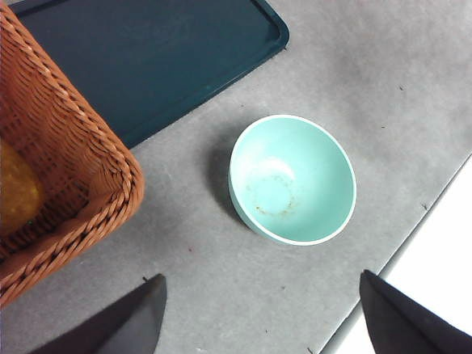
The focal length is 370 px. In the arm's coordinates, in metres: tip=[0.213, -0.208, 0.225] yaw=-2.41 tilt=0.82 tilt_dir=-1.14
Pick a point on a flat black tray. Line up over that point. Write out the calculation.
Flat black tray: at (161, 56)
Spot straight below the gripper: (190, 326)
Offset right in the picture ≈ -0.051 m
Offset up in the picture ≈ 0.250 m
Picture right, in the arm's axes = (cos(yaw), sin(yaw)) = (cos(-2.41), sin(-2.41)) = (-0.744, -0.668)
Picture up, in the arm's axes = (-sin(yaw), cos(yaw)) = (0.668, -0.744)
Move = offset right × picture right + offset up × picture up = -0.051 × (-0.744, -0.668) + 0.250 × (0.668, -0.744) = (0.205, -0.152) m
New position = tip + move = (0.213, -0.208) + (0.205, -0.152) = (0.418, -0.360) m
Length of the move = √(0.205² + (-0.152)²) = 0.255 m
Lined up to begin with (within 0.02 m)? 0.255 ≥ 0.02, so no
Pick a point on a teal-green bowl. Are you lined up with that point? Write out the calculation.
Teal-green bowl: at (292, 180)
Spot straight below the gripper: (190, 326)
Offset right in the picture ≈ 0.093 m
Offset up in the picture ≈ 0.144 m
Picture right, in the arm's axes = (cos(yaw), sin(yaw)) = (cos(-2.41), sin(-2.41)) = (-0.744, -0.668)
Picture up, in the arm's axes = (-sin(yaw), cos(yaw)) = (0.668, -0.744)
Move = offset right × picture right + offset up × picture up = 0.093 × (-0.744, -0.668) + 0.144 × (0.668, -0.744) = (0.027, -0.169) m
New position = tip + move = (0.213, -0.208) + (0.027, -0.169) = (0.240, -0.377) m
Length of the move = √(0.027² + (-0.169)²) = 0.171 m
Lined up (within 0.02 m)? 0.171 ≥ 0.02, so no
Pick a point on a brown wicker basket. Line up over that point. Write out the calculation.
Brown wicker basket: at (65, 178)
Spot straight below the gripper: (190, 326)
Offset right in the picture ≈ -0.110 m
Offset up in the picture ≈ 0.110 m
Picture right, in the arm's axes = (cos(yaw), sin(yaw)) = (cos(-2.41), sin(-2.41)) = (-0.744, -0.668)
Picture up, in the arm's axes = (-sin(yaw), cos(yaw)) = (0.668, -0.744)
Move = offset right × picture right + offset up × picture up = -0.110 × (-0.744, -0.668) + 0.110 × (0.668, -0.744) = (0.155, -0.008) m
New position = tip + move = (0.213, -0.208) + (0.155, -0.008) = (0.368, -0.216) m
Length of the move = √(0.155² + (-0.008)²) = 0.155 m
Lined up to begin with (within 0.02 m)? 0.155 ≥ 0.02, so no
